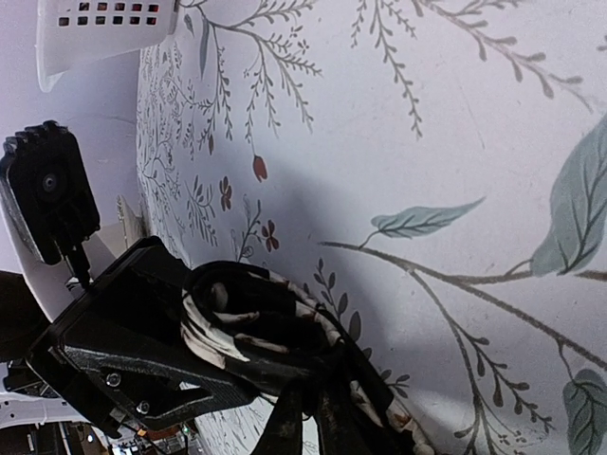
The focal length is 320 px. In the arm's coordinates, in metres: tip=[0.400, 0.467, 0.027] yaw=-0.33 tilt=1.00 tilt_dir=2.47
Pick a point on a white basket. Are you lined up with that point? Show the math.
White basket: pixel (81, 32)
Spot straight below the gripper: (309, 390)
Gap right in the picture ≈ -0.165 m
Gap up in the picture ≈ 0.178 m
Picture right, in the arm's axes = (cos(yaw), sin(yaw)) = (cos(-0.33), sin(-0.33)) = (0.946, -0.324)
Picture up, in the arm's axes = (-sin(yaw), cos(yaw)) = (0.324, 0.946)
Move = gap right × picture right + gap up × picture up = -0.165 × (0.946, -0.324) + 0.178 × (0.324, 0.946) = (-0.098, 0.222) m
Target = tip + move = (0.400, 0.467) + (-0.098, 0.222) = (0.302, 0.689) m
Length of the move = √((-0.098)² + 0.222²) = 0.243 m
Lined up (within 0.02 m)? 0.243 ≥ 0.02, so no
